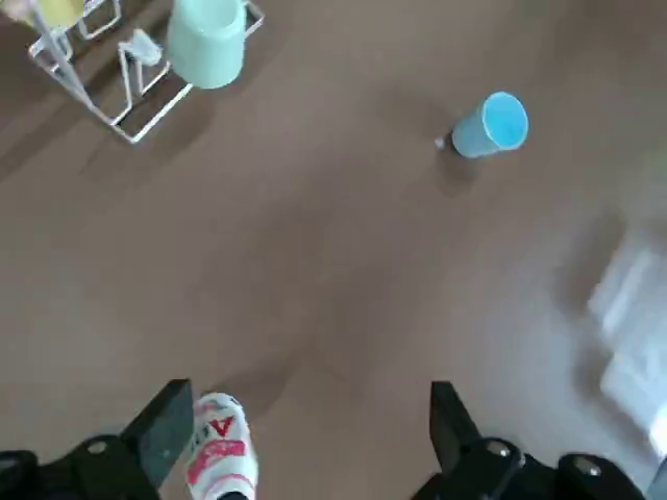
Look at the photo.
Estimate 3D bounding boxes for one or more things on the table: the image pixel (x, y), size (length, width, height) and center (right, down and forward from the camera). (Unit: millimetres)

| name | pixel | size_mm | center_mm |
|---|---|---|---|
| light blue cup | [500, 123] | [80, 78, 79] | [219, -174, 579] |

